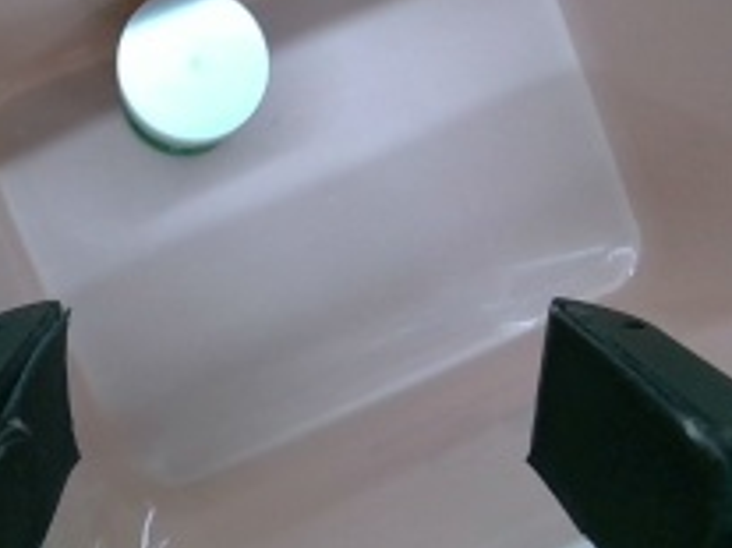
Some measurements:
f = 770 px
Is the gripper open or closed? It is open.
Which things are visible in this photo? A pale object with a round top and a green lower edge, a translucent whitish rectangular item, a pinkish-brown surface and two dark gripper fingers are visible.
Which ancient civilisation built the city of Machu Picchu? The Inca civilisation
Estimate the real-world distance between the surface at <373, 206> and the surface at <217, 281>. Roughly is fine. Don't use digits. six centimetres
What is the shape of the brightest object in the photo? It appears round, like a disc or the top of a cylinder.
